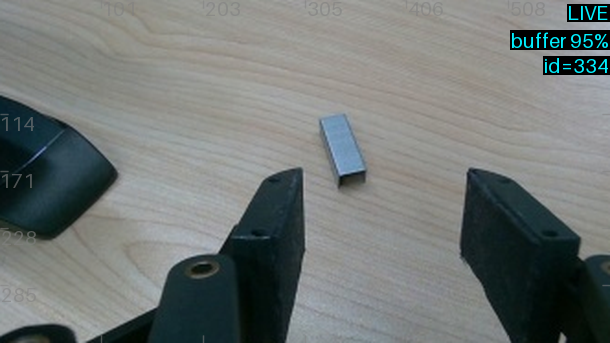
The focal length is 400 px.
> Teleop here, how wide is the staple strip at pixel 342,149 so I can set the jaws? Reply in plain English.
To grasp the staple strip at pixel 342,149, the gripper must open about 0.5 inches.
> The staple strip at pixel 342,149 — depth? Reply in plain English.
From the viewpoint of this photo, the staple strip at pixel 342,149 is 6.9 inches away.
